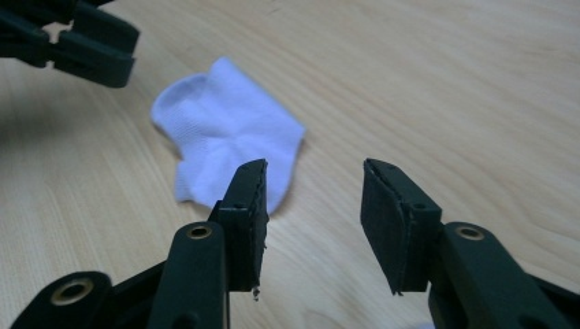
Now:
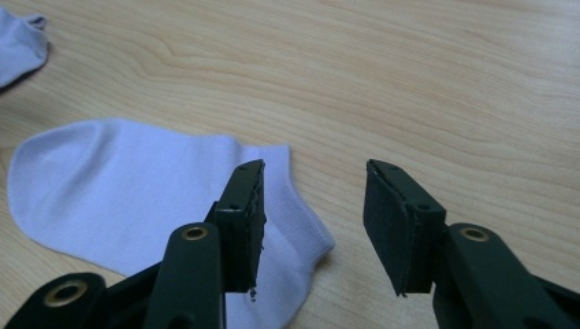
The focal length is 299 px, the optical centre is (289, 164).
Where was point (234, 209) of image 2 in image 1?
on the gripper
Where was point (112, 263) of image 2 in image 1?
out of view
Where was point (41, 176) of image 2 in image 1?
out of view
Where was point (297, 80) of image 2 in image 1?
out of view
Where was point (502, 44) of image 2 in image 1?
out of view
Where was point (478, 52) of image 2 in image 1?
out of view
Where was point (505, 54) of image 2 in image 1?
out of view
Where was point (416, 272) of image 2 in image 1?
on the gripper
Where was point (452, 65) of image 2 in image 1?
out of view
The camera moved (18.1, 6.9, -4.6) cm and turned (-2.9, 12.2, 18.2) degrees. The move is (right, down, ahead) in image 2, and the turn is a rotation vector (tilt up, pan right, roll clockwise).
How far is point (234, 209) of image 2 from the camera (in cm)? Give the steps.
Same point in image 1: it moves with the camera, so can't triangulate
Depth: about 7.2 cm
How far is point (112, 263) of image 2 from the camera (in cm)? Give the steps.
Same point in image 1: out of view, so can't triangulate
Depth: about 13.7 cm
